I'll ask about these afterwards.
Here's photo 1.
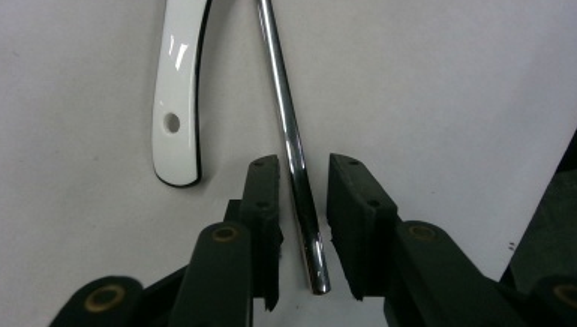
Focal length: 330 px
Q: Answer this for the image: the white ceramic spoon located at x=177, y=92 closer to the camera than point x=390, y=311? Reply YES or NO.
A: NO
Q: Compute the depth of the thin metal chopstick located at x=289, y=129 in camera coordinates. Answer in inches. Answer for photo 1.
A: About 4.5 in from the camera.
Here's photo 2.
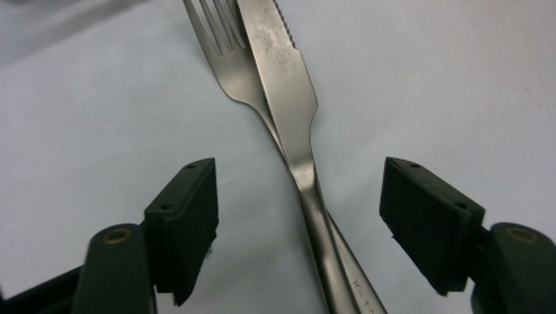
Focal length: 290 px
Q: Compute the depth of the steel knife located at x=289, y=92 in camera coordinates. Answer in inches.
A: Close to 5.1 in.
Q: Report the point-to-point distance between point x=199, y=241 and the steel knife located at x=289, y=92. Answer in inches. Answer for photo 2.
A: Best guess: 3.1 in.
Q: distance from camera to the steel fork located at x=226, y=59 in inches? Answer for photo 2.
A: That's 5.2 in.
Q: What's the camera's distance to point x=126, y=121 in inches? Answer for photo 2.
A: Roughly 5.0 in from the viewpoint.
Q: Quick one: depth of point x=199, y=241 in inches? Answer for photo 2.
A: It's roughly 3.1 in from the lens.
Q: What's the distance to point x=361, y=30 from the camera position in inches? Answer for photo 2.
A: Maybe 5.6 in.
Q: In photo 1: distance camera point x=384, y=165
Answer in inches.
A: Roughly 4.6 in.
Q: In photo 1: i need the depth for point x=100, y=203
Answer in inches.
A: I'd estimate 4.2 in.
